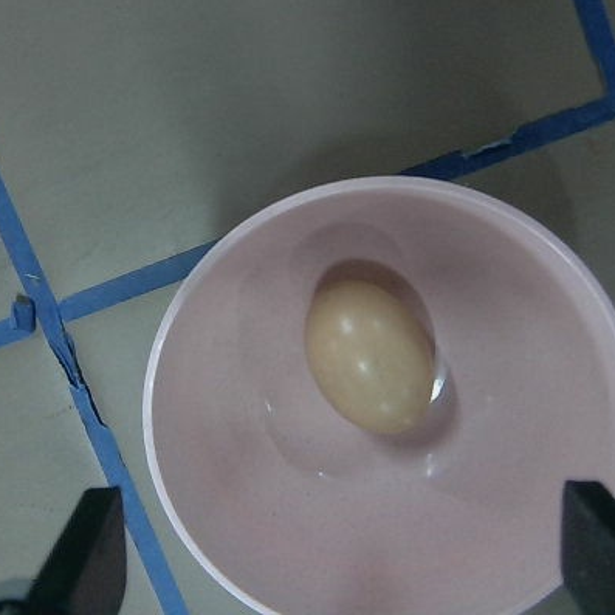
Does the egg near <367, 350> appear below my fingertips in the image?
no
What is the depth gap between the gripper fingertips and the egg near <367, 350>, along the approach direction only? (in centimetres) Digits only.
8.8
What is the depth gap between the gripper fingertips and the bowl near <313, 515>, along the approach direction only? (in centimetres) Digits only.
10.1
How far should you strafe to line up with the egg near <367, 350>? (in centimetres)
right 1.7
